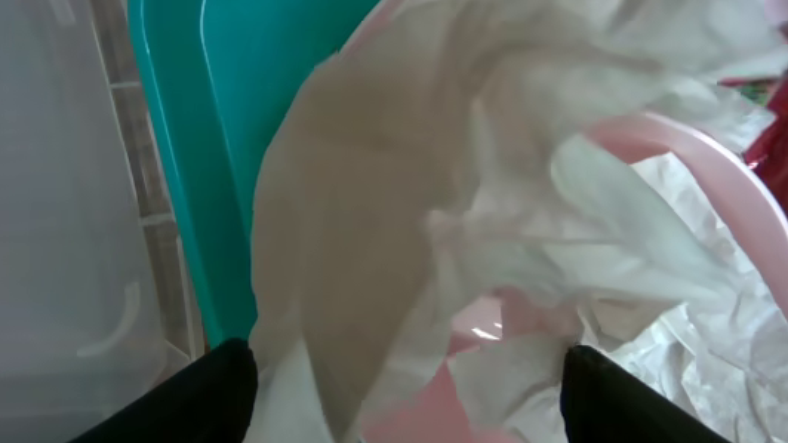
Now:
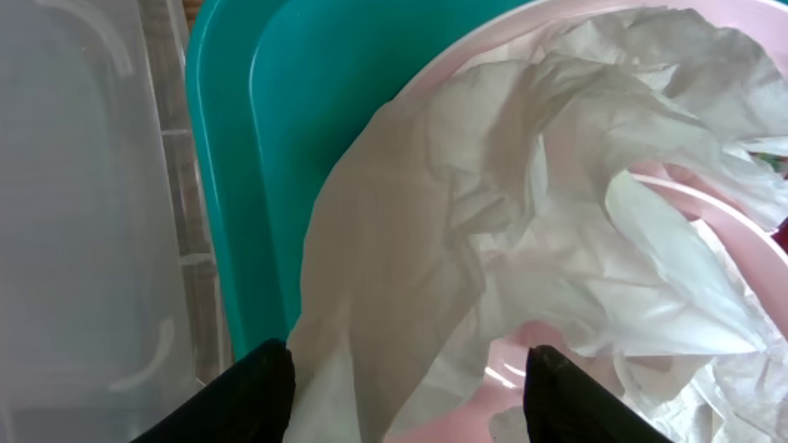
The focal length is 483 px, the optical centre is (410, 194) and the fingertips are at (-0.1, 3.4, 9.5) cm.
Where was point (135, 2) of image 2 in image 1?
out of view
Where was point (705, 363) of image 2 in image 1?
[676, 305]
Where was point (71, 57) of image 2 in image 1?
[8, 5]
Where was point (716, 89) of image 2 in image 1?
[671, 5]
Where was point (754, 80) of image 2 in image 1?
out of view
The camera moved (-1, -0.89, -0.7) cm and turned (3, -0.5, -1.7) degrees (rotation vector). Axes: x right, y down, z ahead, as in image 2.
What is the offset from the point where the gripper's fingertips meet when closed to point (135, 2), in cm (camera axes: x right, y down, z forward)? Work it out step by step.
Match in image 1: out of view, so can't triangulate
Depth: about 16.3 cm
Right of the camera: about -9.4 cm
Down from the camera: about -6.6 cm
Offset = (right, down, depth) - fingertips = (-9.4, -6.6, 16.3) - (-0.1, 3.4, 9.5) = (-9.3, -10.0, 6.8) cm
Between the fingers? no
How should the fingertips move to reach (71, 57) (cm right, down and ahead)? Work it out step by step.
Match in image 1: (8, 5)
Lens distortion: small
Corrected for the turn = (8, 5) rotated by (-3, 0.5, 1.7) degrees = (28, 23)
Parallax in x = 28 - 71 = -43 px
Pixels from centre = 28 - 410 = -382 px
Depth = (focal length * move right - pixels from centre * move ahead) / parallax = (483 * (-1) - (-382) * (-0.7)) / (-43) = (-483 - 267.4) / (-43) = -750.4 / (-43) = 17.5 cm
Right of the camera: about -12.5 cm
Down from the camera: about -5.0 cm
Offset = (right, down, depth) - fingertips = (-12.5, -5.0, 17.5) - (-0.1, 3.4, 9.5) = (-12.4, -8.4, 8.0) cm
Between the fingers? no
